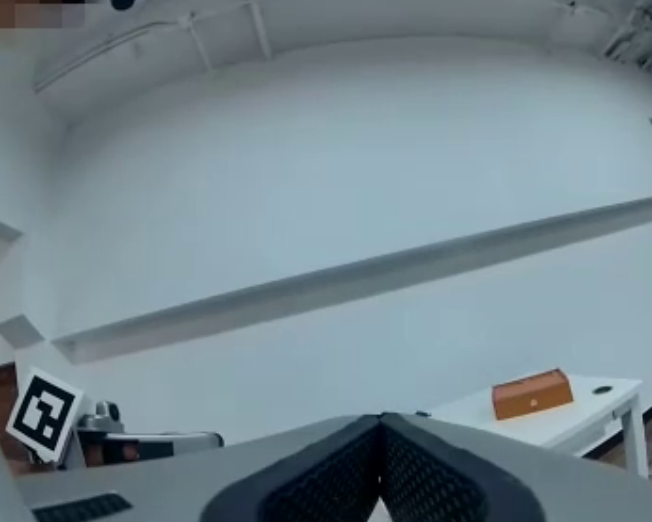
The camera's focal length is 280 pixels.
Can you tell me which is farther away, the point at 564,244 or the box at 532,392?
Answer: The farther one is the point at 564,244.
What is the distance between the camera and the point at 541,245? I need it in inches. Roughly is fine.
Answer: That's 55 in.
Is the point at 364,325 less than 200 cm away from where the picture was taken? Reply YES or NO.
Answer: YES
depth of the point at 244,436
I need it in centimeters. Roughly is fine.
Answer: I'd estimate 129 cm.
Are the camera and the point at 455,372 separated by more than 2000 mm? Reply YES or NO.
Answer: NO
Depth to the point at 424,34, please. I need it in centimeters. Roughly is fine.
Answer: About 177 cm.
